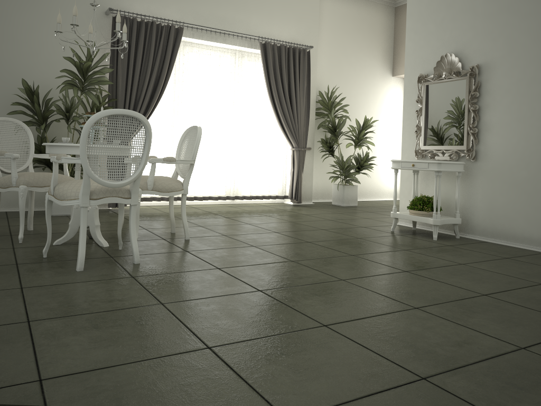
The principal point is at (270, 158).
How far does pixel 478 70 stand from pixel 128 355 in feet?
14.8

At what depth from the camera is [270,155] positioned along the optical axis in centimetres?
755

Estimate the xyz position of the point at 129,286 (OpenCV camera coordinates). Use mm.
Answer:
(-823, 741, 2715)

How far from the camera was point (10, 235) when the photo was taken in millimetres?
4157

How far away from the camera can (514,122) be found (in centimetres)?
458

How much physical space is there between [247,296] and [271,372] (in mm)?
925

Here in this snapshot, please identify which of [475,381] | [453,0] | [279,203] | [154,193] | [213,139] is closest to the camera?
[475,381]

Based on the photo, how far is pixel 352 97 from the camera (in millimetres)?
8911

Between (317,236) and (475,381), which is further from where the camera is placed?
(317,236)

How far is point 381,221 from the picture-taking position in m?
6.09

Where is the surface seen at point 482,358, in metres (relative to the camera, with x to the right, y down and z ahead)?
(0.85, 0.80, 1.88)

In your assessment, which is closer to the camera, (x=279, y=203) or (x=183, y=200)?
(x=183, y=200)

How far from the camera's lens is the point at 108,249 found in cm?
372

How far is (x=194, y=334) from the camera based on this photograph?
6.64ft

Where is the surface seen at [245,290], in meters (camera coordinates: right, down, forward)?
(-0.15, 0.77, 2.71)

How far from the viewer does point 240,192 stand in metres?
7.31

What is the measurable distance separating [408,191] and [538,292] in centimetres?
284

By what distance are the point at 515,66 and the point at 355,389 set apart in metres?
4.05

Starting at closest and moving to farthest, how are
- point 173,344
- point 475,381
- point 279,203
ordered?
point 475,381 < point 173,344 < point 279,203

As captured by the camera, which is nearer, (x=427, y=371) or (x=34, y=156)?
(x=427, y=371)

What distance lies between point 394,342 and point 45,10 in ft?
19.1

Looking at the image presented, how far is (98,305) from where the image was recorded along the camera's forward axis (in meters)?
2.36

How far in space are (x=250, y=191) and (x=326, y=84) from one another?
261 centimetres
